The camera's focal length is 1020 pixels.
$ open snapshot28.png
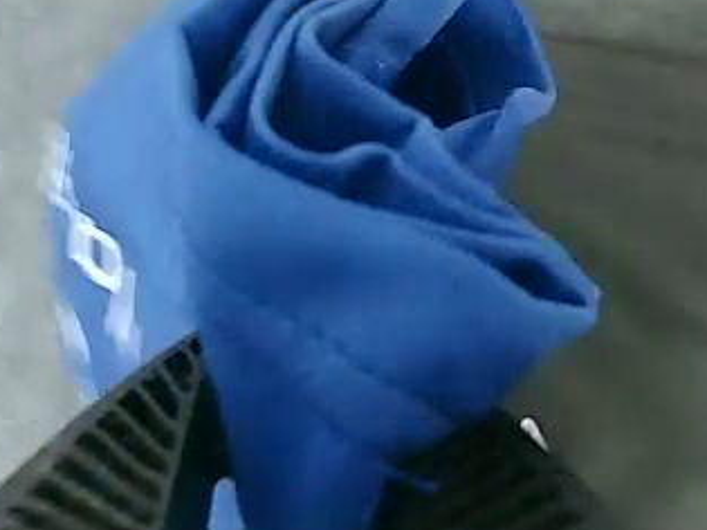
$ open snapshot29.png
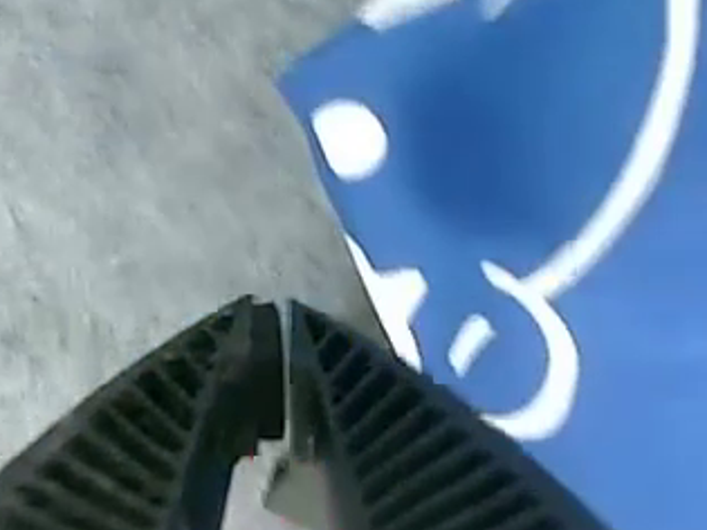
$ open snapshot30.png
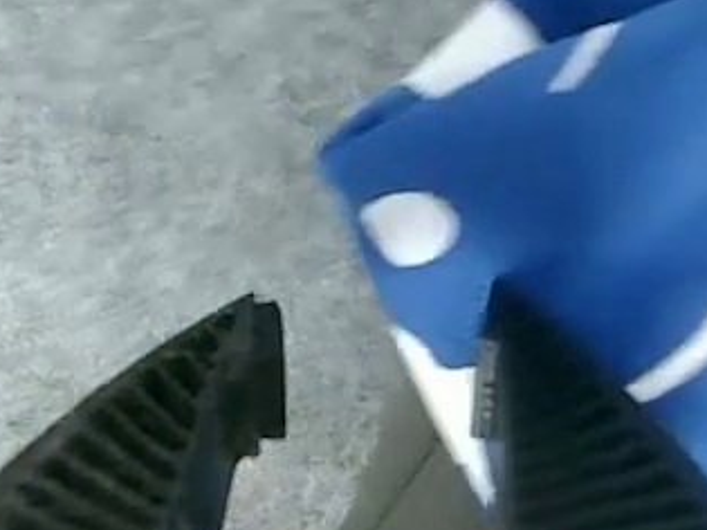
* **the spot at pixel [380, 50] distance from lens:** 6 in.
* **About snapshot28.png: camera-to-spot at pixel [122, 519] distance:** 4 in.
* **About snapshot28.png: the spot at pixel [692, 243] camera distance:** 9 in.
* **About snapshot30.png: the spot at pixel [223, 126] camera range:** 6 in.
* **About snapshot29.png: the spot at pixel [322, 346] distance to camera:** 5 in.
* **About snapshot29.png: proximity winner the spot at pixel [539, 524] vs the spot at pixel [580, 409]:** The spot at pixel [539, 524].
